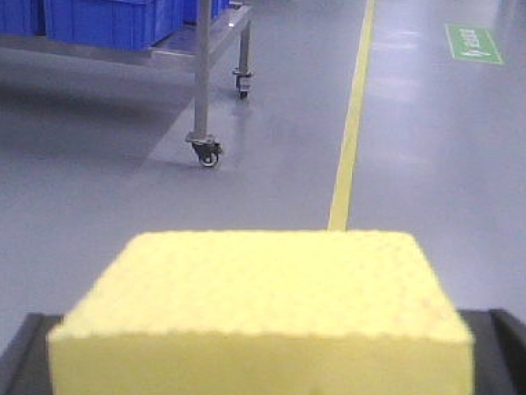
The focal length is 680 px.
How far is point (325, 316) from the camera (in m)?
0.079
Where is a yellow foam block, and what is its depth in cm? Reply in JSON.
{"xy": [265, 373], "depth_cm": 7.7}
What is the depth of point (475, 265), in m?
1.846
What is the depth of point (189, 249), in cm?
9.6
